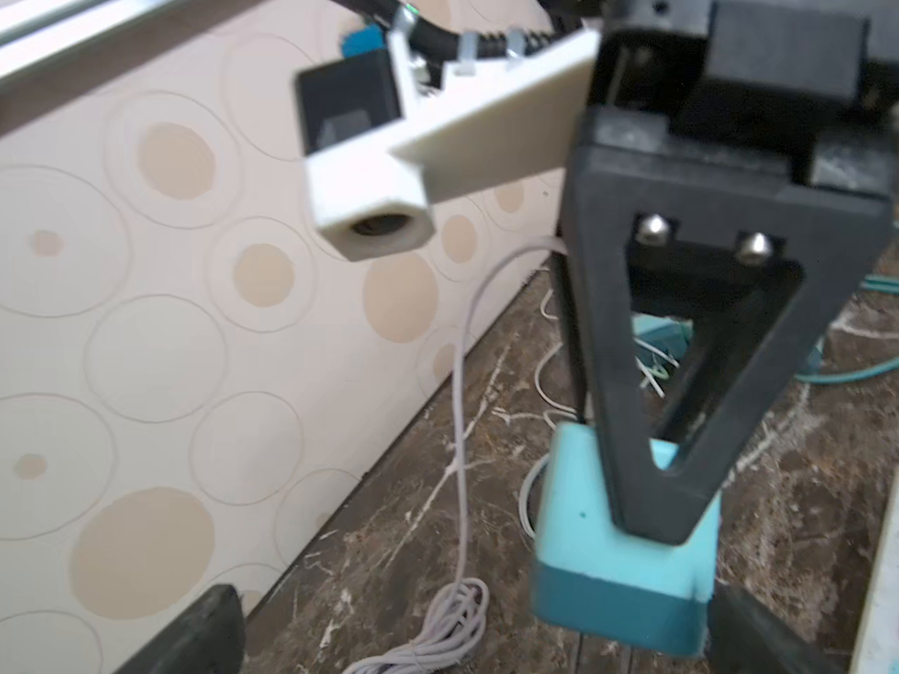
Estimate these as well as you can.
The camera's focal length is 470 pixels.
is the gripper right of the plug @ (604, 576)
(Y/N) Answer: N
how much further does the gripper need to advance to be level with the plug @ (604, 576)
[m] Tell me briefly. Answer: 0.012 meters in the pointing direction.
